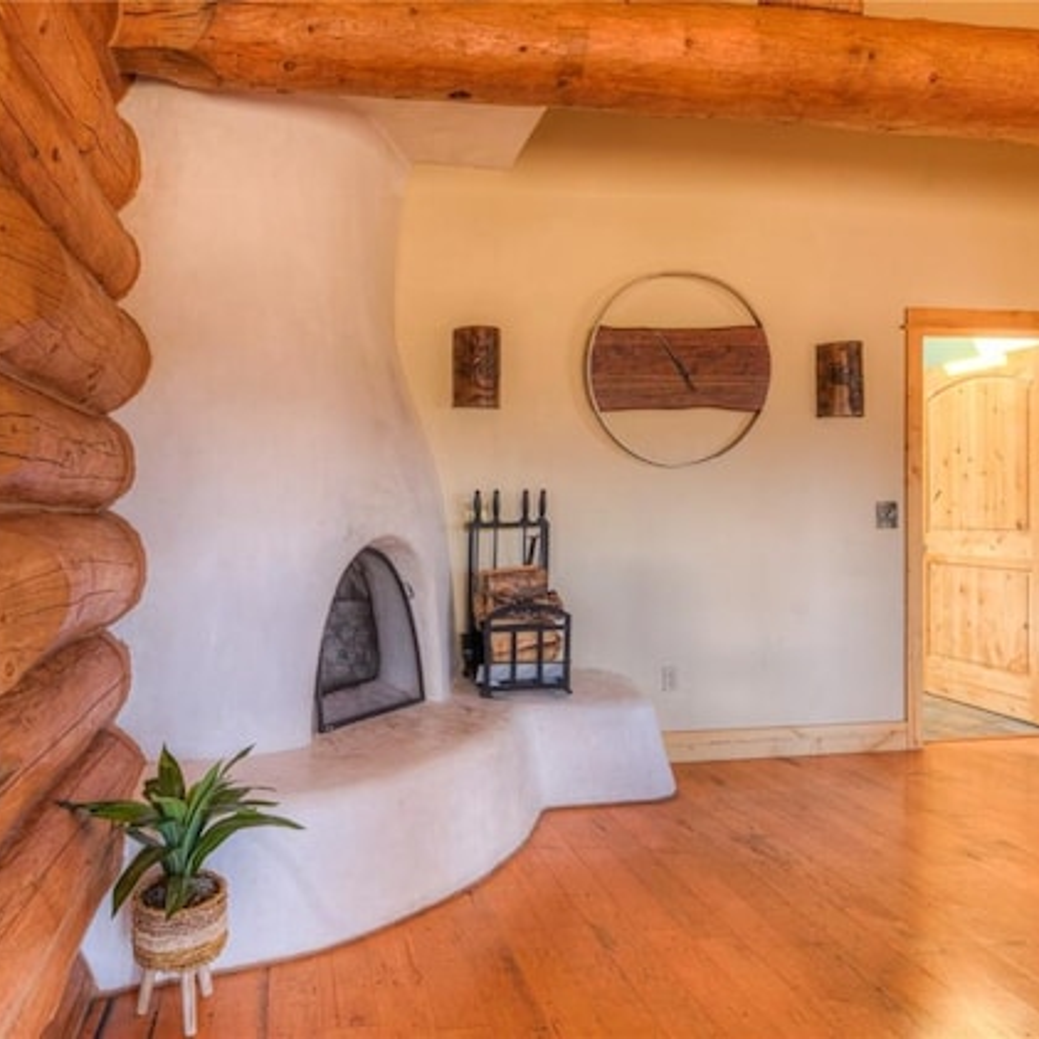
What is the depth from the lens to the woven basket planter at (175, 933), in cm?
190.4
